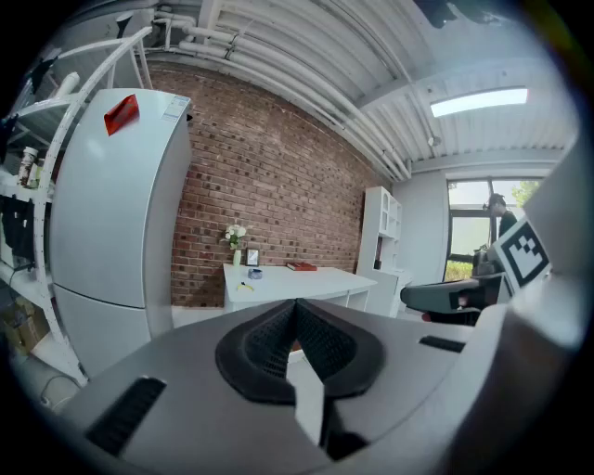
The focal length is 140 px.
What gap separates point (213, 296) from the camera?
3.213 ft

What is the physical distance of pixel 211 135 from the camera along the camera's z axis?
0.865 meters

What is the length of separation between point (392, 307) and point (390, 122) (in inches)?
108.69

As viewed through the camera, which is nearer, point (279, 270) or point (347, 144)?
point (279, 270)

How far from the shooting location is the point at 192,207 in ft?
2.842

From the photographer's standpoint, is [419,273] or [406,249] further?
[406,249]

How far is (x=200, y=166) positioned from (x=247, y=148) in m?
0.412

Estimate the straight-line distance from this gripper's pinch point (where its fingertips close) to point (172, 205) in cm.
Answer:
90.4

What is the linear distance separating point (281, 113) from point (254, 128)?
400 millimetres

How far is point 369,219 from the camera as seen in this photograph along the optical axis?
6.383 feet

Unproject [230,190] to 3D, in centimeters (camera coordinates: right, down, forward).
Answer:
(-51.4, -35.4, 101.2)

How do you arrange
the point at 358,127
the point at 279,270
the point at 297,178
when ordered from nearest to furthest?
1. the point at 279,270
2. the point at 297,178
3. the point at 358,127

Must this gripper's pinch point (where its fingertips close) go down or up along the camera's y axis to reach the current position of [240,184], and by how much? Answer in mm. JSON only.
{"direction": "up", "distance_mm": 472}

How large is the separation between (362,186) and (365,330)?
2.436 metres

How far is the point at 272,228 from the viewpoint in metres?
1.246

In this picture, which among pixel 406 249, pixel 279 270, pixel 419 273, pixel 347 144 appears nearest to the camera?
pixel 279 270

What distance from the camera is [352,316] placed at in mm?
77

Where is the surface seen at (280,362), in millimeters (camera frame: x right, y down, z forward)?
(-11, 93, 82)

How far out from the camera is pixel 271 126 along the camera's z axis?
1.142m

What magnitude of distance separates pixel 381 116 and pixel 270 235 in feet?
7.973

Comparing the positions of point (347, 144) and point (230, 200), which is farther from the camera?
point (347, 144)

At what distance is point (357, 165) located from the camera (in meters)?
2.001

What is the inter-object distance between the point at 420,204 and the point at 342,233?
216.4 centimetres

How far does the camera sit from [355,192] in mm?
1965

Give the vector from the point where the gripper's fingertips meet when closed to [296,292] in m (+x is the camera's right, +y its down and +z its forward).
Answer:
(-0.006, 0.252, 0.607)

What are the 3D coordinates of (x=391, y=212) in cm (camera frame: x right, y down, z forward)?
(166.2, -40.0, 216.5)

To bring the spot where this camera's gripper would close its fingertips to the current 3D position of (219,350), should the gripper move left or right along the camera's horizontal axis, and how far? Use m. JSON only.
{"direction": "left", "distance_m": 0.042}
